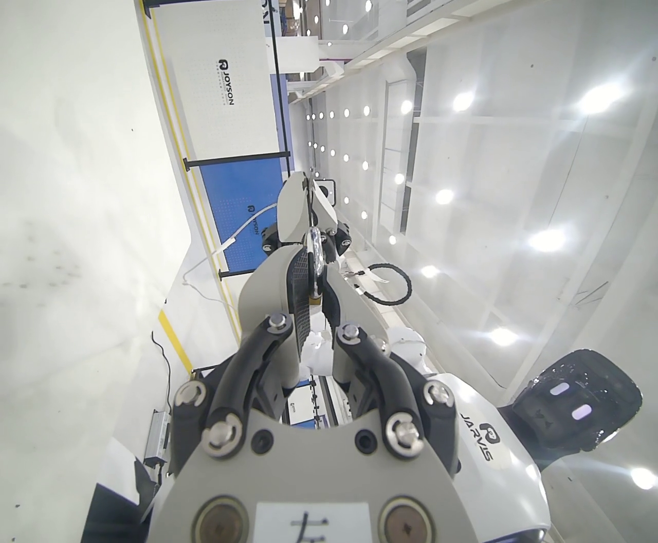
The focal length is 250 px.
1. Is the surface at <548, 454> set back farther from the camera than the surface at <261, 106>?
(A) No
(B) Yes
(A) No
2. Which lies at a shorter distance from the camera: the surface at <455, 182> or the surface at <233, 261>?
(A) the surface at <455, 182>
(B) the surface at <233, 261>
(B) the surface at <233, 261>
3. What distance separates the surface at <453, 108> from the surface at <548, 454>?
(A) 9.88 meters
(B) 4.84 meters
(B) 4.84 meters
4. From the camera, how far is the surface at <453, 108>?
(A) 3.83 meters
(B) 1.92 meters
(C) 0.97 meters
(A) 3.83 meters
5. What distance is the surface at <453, 184> from the camera at?
(A) 15.92 meters
(B) 4.16 meters
(C) 8.14 meters
(D) 2.13 meters
(B) 4.16 meters
6. Estimate how far from the lens the surface at <482, 304> is.
(A) 2.24 meters
(B) 4.16 meters
(B) 4.16 meters
7. How far do you reckon the surface at <482, 304> is from the surface at <261, 106>?
(A) 7.46 meters
(B) 4.43 meters
(B) 4.43 meters
